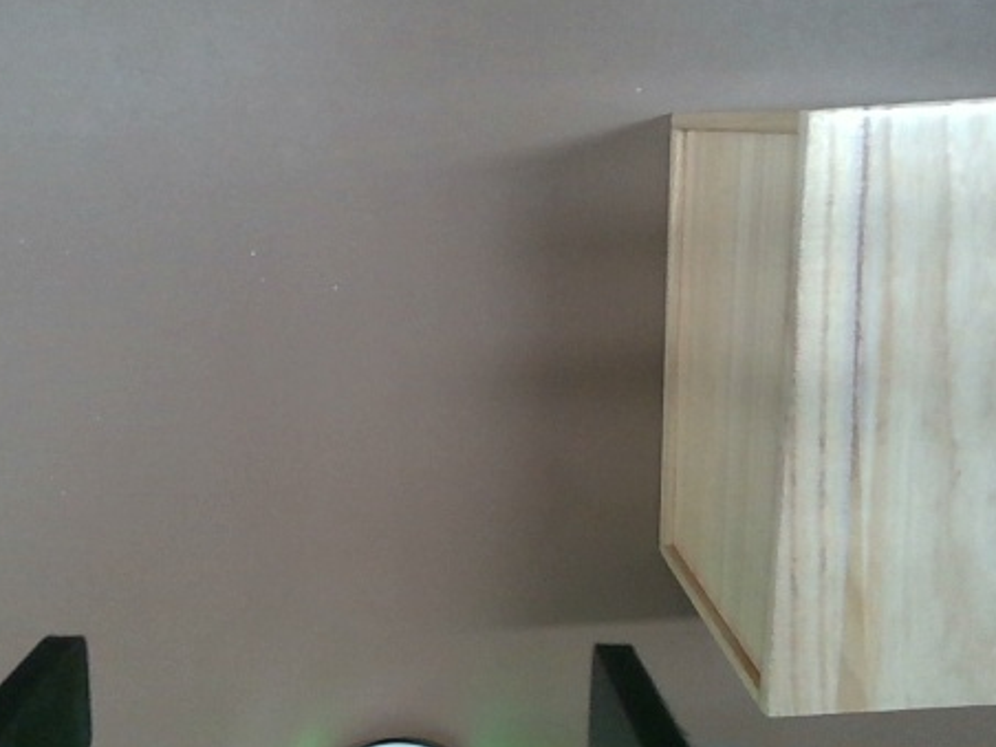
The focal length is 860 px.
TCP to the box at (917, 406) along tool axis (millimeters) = 285
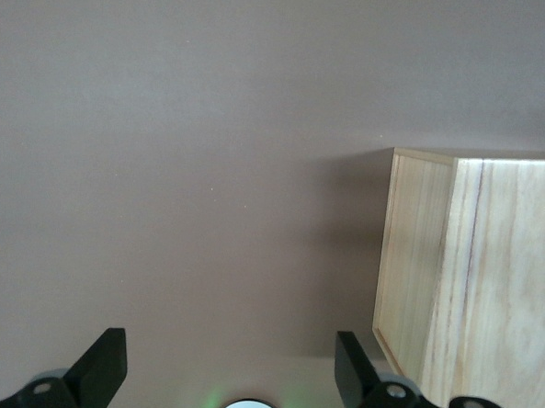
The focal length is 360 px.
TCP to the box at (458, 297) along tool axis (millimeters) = 265
